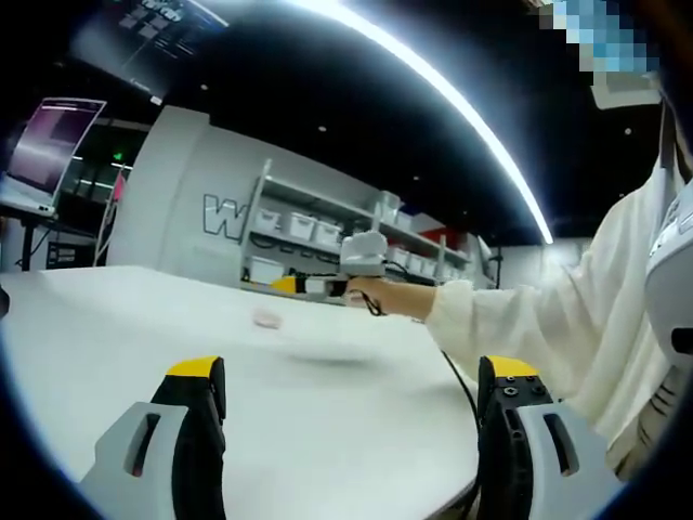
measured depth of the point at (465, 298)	29.7 cm
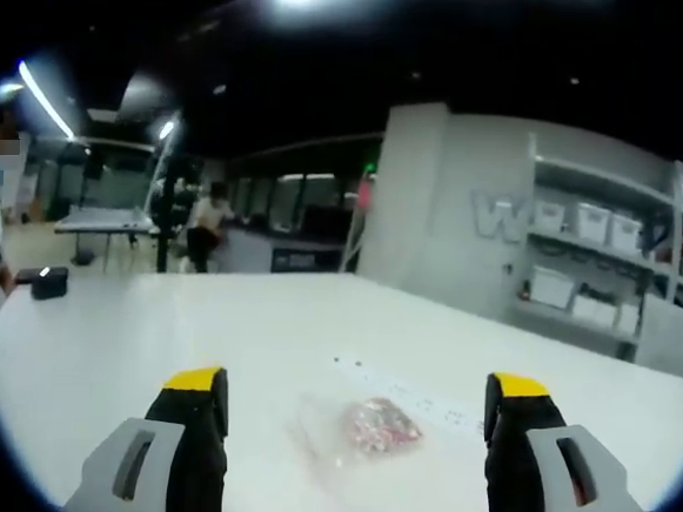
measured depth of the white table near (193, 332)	32.3 cm
